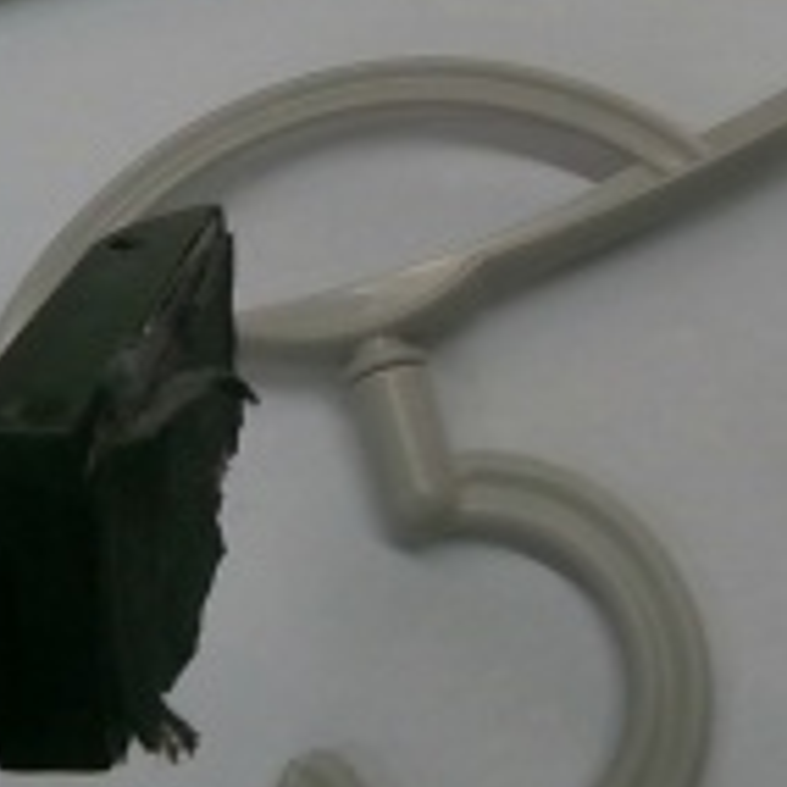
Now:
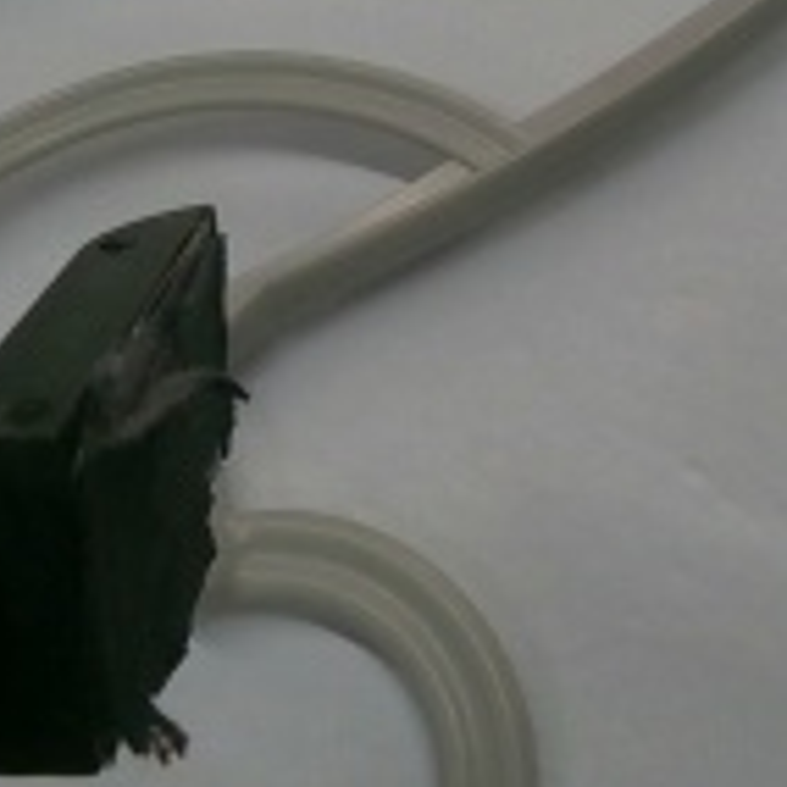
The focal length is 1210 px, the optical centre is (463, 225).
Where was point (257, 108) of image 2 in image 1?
[462, 108]
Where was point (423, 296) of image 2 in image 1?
[609, 280]
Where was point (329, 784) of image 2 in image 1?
[531, 685]
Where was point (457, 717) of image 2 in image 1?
[643, 634]
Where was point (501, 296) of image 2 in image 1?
[677, 284]
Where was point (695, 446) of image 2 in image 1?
out of view
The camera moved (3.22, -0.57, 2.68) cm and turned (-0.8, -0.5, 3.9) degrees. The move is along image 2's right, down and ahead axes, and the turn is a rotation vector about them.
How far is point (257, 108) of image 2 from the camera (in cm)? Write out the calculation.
Same point in image 1: (462, 108)
Lens distortion: small
With the camera's turn undone = (462, 108) rotated by (0.8, 0.5, -3.9) degrees = (464, 91)
Shift in x = 464 - 257 = 207 px
Pixels from centre = 464 - 463 = 1 px
Depth = (focal length × move right - pixels from centre × move ahead) / shift = (1210 × 3.22 - 1 × 2.68) / 207 = (3896.2 - 2.68) / 207 = 3893.52 / 207 = 18.8 cm
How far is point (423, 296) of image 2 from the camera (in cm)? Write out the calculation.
Same point in image 1: (609, 280)
Lens distortion: small
With the camera's turn undone = (609, 280) rotated by (0.8, 0.5, -3.9) degrees = (622, 253)
Shift in x = 622 - 423 = 199 px
Pixels from centre = 622 - 463 = 159 px
Depth = (focal length × move right - pixels from centre × move ahead) / shift = (1210 × 3.22 - 159 × 2.68) / 199 = (3896.2 - 426.12) / 199 = 3470.08 / 199 = 17.4 cm
